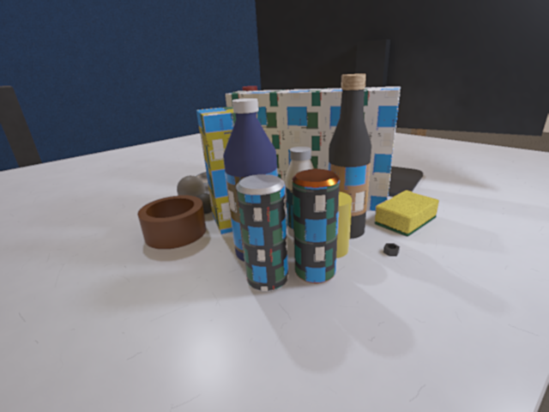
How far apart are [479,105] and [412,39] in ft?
0.55

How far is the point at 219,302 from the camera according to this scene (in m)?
0.35

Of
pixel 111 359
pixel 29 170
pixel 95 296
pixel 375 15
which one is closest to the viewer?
pixel 111 359

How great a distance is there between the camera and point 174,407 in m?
0.25

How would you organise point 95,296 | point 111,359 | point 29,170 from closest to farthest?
1. point 111,359
2. point 95,296
3. point 29,170

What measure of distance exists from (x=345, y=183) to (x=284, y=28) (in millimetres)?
447

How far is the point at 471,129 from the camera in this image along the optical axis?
549mm

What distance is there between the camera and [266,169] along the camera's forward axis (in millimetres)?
371

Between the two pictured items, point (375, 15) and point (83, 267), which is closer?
point (83, 267)

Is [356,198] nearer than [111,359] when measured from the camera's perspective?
No

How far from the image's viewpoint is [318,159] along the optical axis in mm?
545

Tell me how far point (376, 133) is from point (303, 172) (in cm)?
20.9

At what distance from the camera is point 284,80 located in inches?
28.54

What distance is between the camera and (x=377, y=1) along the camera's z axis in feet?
1.83

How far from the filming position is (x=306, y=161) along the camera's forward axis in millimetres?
434

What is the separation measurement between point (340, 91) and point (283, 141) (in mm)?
130

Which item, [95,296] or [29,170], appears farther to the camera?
[29,170]

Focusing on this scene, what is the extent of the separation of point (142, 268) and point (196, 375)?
0.666ft

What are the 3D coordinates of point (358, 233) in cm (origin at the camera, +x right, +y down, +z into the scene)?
(12.8, 4.3, 46.5)

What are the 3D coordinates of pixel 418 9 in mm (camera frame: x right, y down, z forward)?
(250, -343, 528)

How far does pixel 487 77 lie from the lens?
0.51 metres

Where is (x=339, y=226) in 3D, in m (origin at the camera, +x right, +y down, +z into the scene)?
(0.085, 0.027, 0.400)

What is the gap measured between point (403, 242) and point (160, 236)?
363 mm
